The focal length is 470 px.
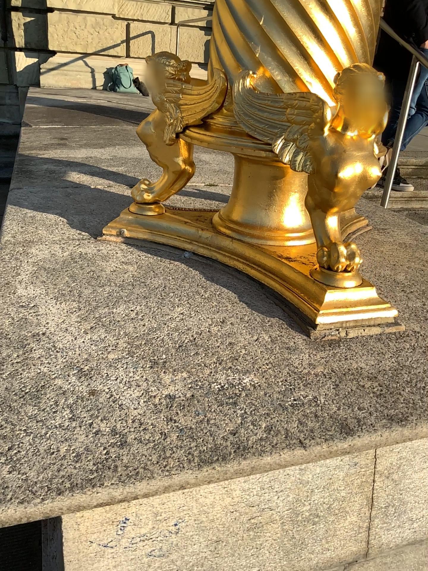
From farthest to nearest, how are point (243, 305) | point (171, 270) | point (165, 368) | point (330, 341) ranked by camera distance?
point (171, 270)
point (243, 305)
point (330, 341)
point (165, 368)

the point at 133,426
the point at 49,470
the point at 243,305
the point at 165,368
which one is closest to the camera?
the point at 49,470

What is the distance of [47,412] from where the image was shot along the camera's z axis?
698 millimetres

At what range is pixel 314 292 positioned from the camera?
3.24 ft

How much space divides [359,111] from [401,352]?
475 mm

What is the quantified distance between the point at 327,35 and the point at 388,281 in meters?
0.60

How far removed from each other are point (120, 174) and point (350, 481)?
154cm

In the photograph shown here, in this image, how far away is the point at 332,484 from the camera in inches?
37.6

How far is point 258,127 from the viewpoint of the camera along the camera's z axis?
1.01m

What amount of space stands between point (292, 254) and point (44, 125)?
8.03ft

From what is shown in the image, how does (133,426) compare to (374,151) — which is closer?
(133,426)

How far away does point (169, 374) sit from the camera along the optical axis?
2.61 feet

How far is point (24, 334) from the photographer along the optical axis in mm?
883

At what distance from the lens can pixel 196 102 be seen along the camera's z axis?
1120mm

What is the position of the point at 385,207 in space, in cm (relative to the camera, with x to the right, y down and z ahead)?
(77, -32, 211)

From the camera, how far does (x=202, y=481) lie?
631 mm

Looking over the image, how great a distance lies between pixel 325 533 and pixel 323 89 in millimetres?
931

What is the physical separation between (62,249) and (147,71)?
51 cm

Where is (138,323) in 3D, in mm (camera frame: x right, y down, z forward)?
(-148, 87, 938)

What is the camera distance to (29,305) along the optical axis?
3.22ft

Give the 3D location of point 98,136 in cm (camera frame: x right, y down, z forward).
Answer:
(-67, -84, 277)

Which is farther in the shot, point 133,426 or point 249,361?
point 249,361

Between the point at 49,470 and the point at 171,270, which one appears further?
the point at 171,270
